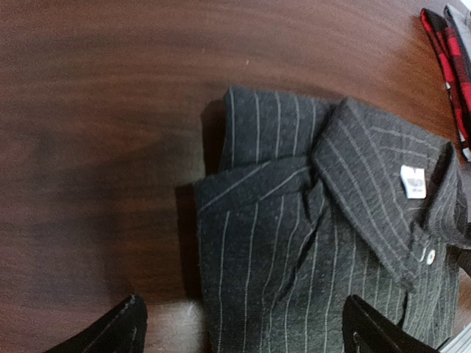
lateral/vertical alignment correction for the pinstriped cloth at x=310, y=223
[a] 3.3 centimetres to the left, then 1.9 centimetres up
[b] 3.3 centimetres to the right, then 1.9 centimetres up
[b] 3.3 centimetres to the right, then 1.9 centimetres up
How much further along its pointing direction must the tool tip go to reach the level of the pinstriped cloth at x=310, y=223?
[a] 0.7 centimetres
[b] 2.1 centimetres
[c] 3.8 centimetres
[d] 1.2 centimetres
[c] 3.8 centimetres
